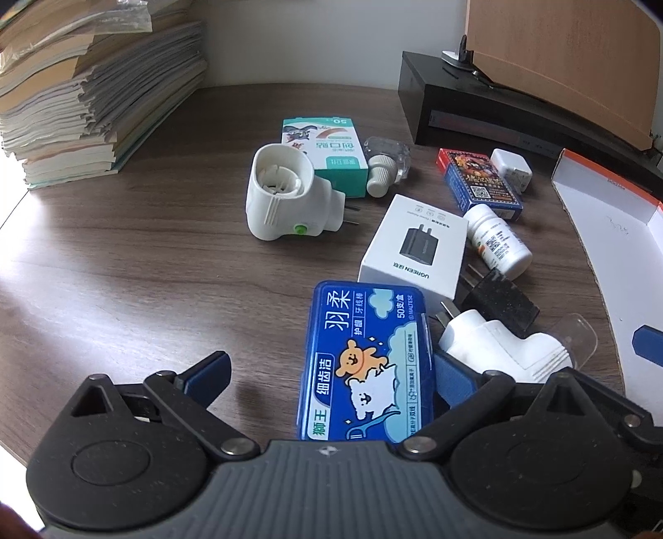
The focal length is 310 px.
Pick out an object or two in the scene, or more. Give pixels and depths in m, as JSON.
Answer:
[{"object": "black adapter", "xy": [504, 303], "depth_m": 0.167}, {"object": "white charger box", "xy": [414, 245], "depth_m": 0.186}, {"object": "blue floss-pick case", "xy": [367, 365], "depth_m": 0.127}, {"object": "white plug", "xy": [497, 344], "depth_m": 0.127}]

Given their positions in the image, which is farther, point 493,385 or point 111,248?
point 111,248

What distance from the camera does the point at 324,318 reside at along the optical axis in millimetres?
142

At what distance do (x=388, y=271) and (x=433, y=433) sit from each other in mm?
118

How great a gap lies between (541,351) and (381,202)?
0.178 meters

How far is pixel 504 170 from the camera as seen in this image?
0.265 metres

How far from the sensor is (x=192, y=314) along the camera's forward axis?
7.20 inches

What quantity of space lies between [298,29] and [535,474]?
56.6 centimetres

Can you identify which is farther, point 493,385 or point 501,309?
point 501,309

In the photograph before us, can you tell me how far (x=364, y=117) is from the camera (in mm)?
359

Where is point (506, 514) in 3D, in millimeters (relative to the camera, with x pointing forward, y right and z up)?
(35, 30, -39)

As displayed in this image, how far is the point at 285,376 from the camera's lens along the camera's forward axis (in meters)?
0.163

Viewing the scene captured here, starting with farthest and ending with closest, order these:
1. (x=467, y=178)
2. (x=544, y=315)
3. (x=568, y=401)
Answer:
1. (x=467, y=178)
2. (x=544, y=315)
3. (x=568, y=401)

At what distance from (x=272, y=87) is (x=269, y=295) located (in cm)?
41.1

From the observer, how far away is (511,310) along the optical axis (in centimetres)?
16.4

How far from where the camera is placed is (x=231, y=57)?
16.28 inches

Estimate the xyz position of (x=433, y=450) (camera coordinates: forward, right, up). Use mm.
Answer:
(58, 23, -37)

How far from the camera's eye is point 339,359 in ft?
0.421
